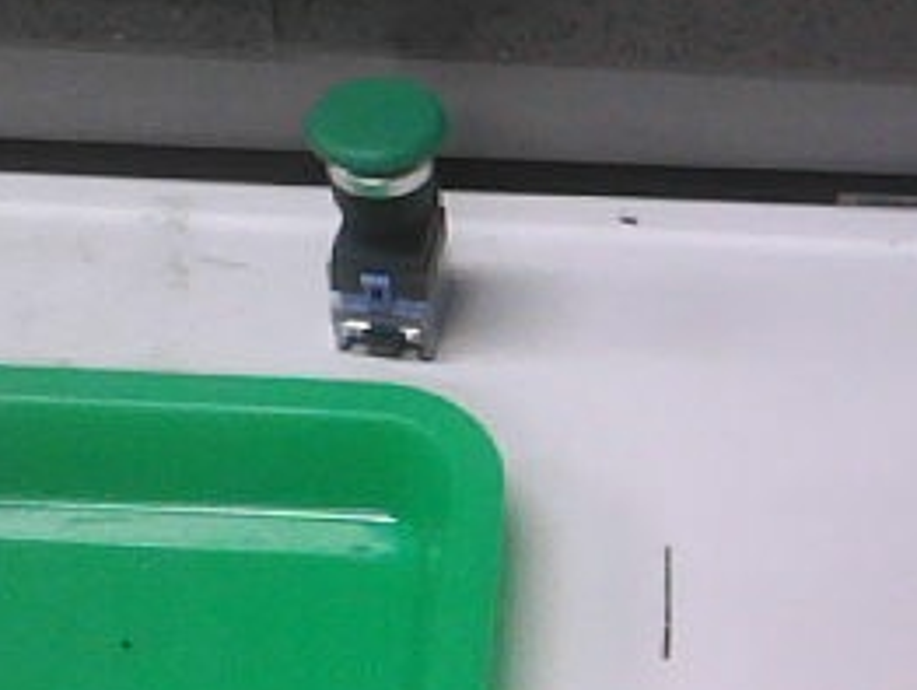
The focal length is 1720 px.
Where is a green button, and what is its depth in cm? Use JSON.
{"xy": [379, 127], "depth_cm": 46.7}
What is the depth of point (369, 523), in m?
0.465
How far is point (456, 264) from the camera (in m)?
0.542
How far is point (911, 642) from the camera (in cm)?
44.7
